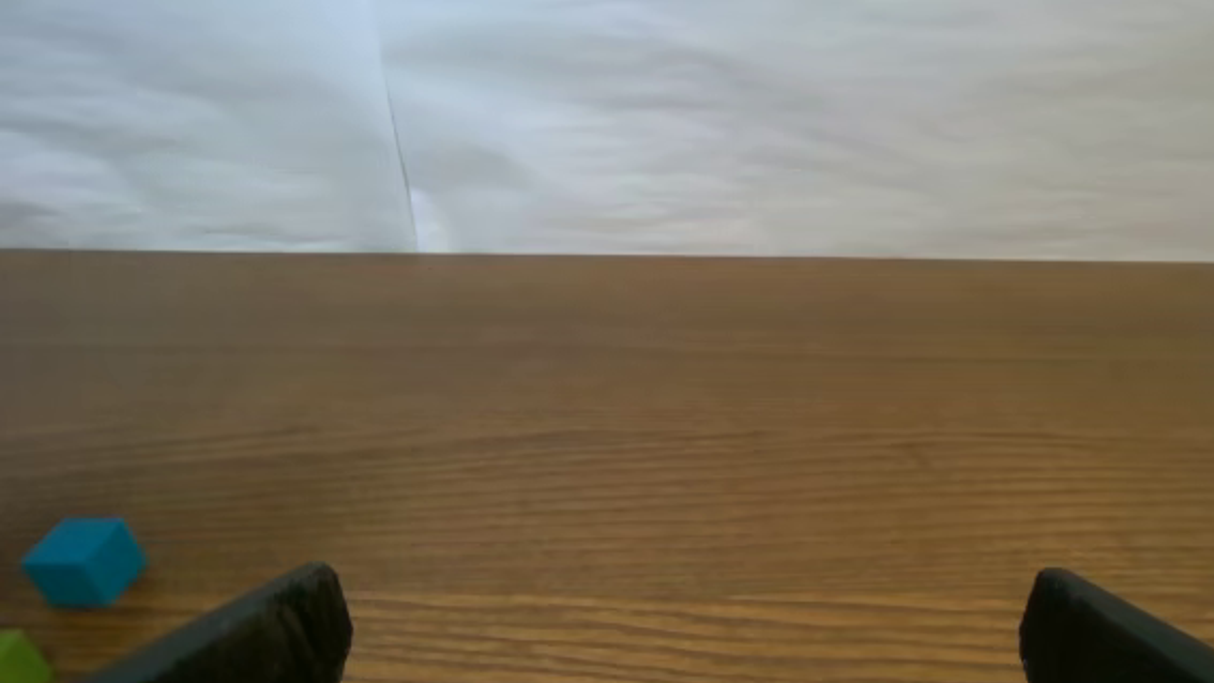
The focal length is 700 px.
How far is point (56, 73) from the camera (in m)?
0.555
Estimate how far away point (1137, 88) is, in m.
0.554
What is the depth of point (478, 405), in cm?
43.9
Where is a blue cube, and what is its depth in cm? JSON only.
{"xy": [88, 557], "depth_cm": 29.4}
